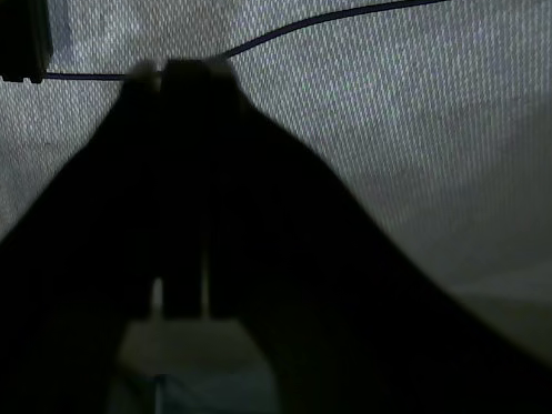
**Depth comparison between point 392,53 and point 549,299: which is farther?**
point 549,299

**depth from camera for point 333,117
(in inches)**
29.8

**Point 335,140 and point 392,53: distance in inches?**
5.6

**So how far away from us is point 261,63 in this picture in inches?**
27.1

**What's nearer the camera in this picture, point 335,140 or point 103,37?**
point 103,37

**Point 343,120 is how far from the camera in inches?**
29.9

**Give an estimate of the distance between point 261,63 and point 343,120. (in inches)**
5.3

